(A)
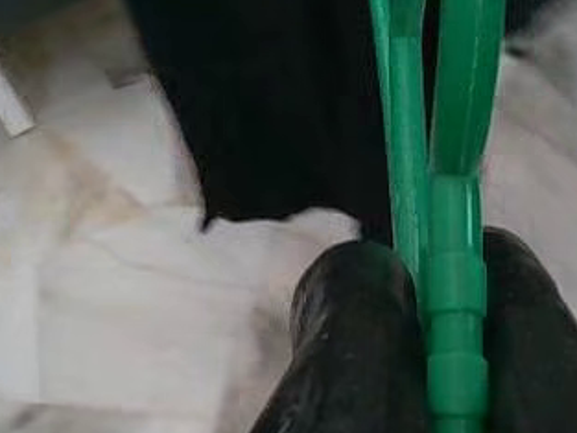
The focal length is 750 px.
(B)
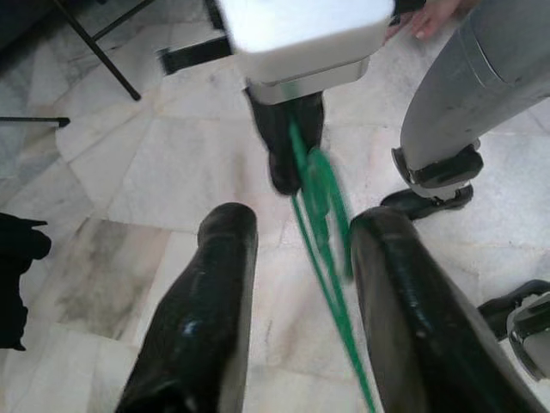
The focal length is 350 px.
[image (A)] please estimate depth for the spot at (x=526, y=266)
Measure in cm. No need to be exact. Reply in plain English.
The picture puts the spot at (x=526, y=266) at a depth of 8 cm.

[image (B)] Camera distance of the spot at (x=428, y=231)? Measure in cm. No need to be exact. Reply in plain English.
The range from the camera to the spot at (x=428, y=231) is 73 cm.

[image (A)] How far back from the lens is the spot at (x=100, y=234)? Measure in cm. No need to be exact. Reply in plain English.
The camera is separated from the spot at (x=100, y=234) by 107 cm.

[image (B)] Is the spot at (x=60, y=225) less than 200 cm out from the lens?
Yes

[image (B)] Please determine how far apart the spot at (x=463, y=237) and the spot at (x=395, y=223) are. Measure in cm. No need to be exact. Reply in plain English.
From the spot at (x=463, y=237) to the spot at (x=395, y=223) it is 74 cm.

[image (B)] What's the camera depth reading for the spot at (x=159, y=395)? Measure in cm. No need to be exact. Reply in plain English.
The estimated depth of the spot at (x=159, y=395) from the camera is 6 cm.

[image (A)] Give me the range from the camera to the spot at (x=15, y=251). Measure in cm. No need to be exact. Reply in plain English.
From where the picture was taken, the spot at (x=15, y=251) is about 109 cm away.

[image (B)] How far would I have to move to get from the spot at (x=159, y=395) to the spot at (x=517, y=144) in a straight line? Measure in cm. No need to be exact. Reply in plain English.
The distance separating the spot at (x=159, y=395) and the spot at (x=517, y=144) is roughly 86 cm.

